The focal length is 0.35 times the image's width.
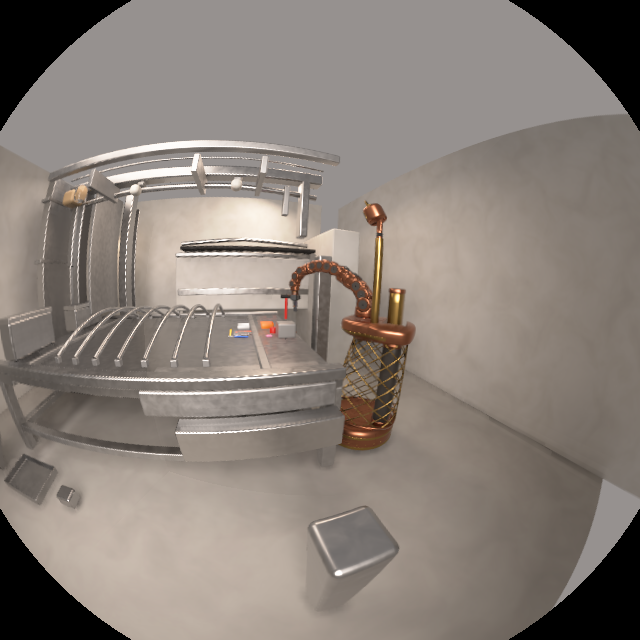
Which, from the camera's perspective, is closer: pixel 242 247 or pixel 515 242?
pixel 515 242

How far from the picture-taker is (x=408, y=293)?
2998 mm

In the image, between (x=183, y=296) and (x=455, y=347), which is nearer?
(x=455, y=347)

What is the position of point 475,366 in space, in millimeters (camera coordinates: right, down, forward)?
(1667, 499, 1963)

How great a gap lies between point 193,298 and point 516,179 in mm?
4408

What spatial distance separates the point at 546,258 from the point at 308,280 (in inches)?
131.14

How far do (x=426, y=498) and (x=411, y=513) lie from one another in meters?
0.160

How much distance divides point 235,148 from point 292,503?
2.751m

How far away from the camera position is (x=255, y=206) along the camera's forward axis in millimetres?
3815

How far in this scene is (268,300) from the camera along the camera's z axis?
11.604 ft

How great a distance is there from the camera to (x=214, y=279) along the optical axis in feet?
10.391

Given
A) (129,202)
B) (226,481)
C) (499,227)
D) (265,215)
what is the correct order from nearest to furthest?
(226,481) → (499,227) → (129,202) → (265,215)

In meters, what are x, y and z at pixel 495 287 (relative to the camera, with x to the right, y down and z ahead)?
(1.738, -0.322, 1.725)

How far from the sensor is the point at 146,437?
1.245 meters

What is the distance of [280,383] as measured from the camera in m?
1.042

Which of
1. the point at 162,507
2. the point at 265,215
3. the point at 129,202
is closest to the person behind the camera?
the point at 162,507

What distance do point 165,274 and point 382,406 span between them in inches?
164.07

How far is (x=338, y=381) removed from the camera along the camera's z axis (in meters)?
1.193

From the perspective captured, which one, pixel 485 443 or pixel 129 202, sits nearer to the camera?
pixel 485 443

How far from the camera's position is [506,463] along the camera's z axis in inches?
41.32

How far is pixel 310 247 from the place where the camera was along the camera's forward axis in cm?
358.7

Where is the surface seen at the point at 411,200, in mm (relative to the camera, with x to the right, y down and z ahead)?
(1326, -1731, 2737)

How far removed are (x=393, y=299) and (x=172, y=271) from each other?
3.952m
